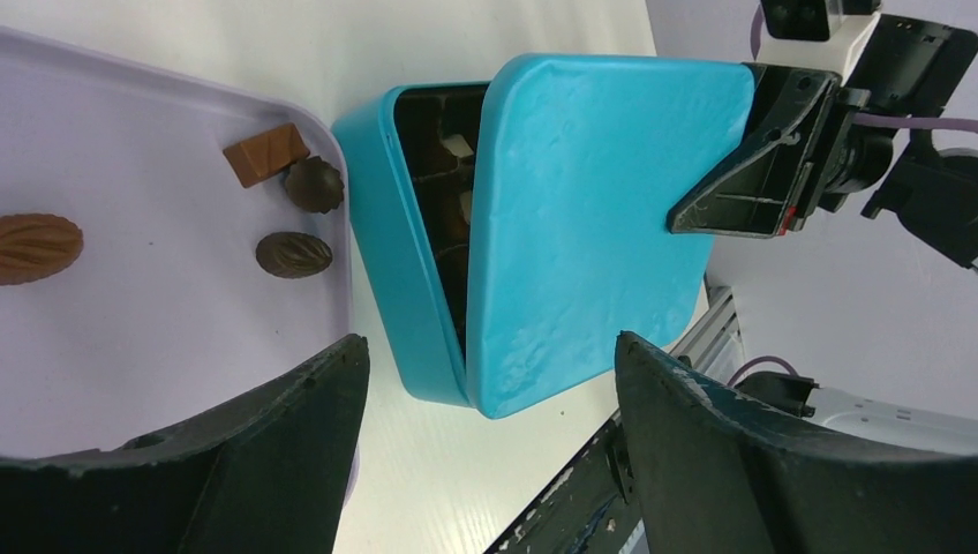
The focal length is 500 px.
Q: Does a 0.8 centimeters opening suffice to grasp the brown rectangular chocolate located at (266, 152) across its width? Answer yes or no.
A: No.
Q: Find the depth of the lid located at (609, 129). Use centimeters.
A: 23.1 centimeters, roughly.
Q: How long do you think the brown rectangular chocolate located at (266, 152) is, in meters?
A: I'd guess 0.036 meters.
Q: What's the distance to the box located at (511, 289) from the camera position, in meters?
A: The box located at (511, 289) sits about 0.236 meters away.
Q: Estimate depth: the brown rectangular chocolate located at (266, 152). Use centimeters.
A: It's about 24.1 centimeters away.
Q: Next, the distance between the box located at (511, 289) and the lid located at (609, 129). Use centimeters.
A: Around 8.7 centimeters, point to point.
